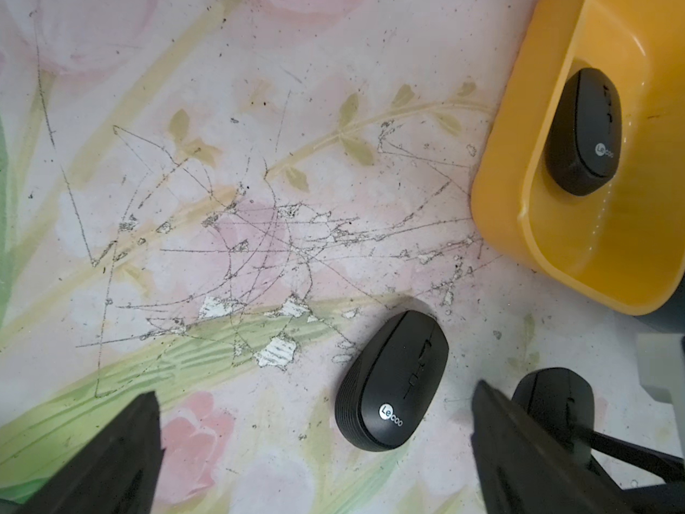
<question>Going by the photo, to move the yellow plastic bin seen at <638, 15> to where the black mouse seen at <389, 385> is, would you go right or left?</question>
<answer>left</answer>
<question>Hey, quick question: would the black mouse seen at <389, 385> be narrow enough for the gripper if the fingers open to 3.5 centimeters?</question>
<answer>no</answer>
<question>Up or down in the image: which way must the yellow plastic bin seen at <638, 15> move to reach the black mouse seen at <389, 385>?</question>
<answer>down</answer>
